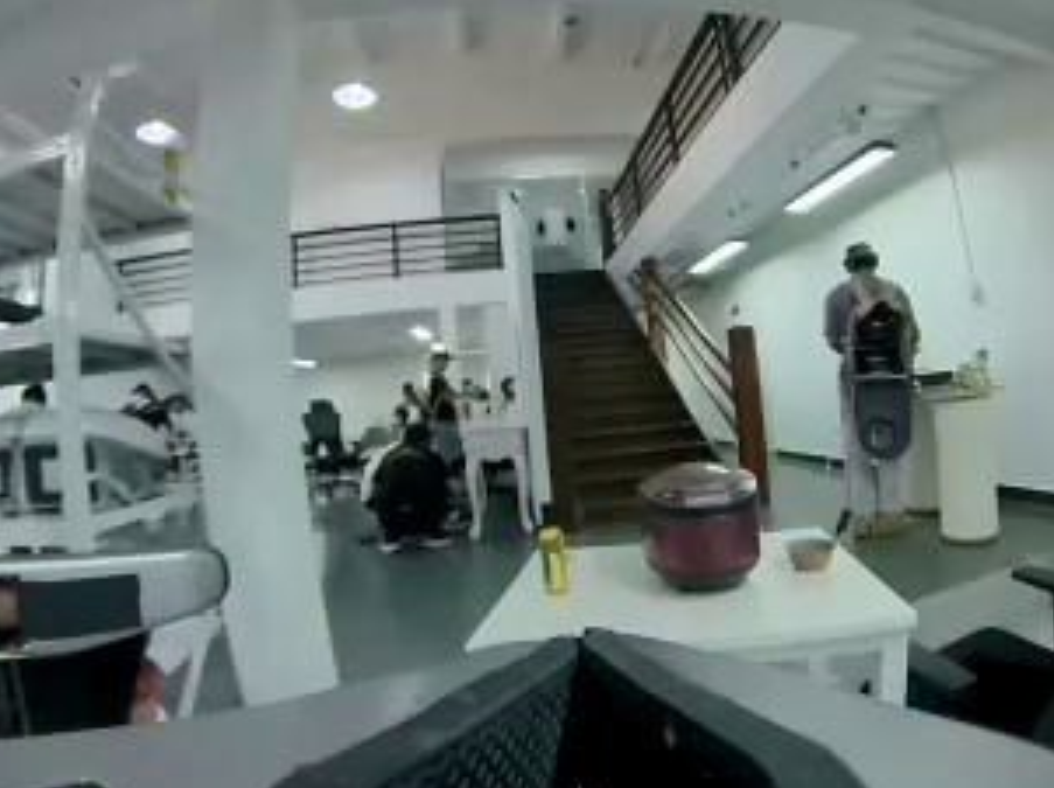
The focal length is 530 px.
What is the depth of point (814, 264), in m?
4.633
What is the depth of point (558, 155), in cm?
787.7
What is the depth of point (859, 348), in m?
2.704
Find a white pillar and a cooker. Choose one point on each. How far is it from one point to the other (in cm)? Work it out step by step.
White pillar: pixel (250, 379), depth ≈ 132.0 cm
Cooker: pixel (698, 523), depth ≈ 98.5 cm
Gap across the image ≈ 117.6 cm
Depth gap = 132.0 - 98.5 = 33.5 cm
Distance = √(gap across the image² + depth gap²) = √(117.6² + 33.5²) = 122.3 cm
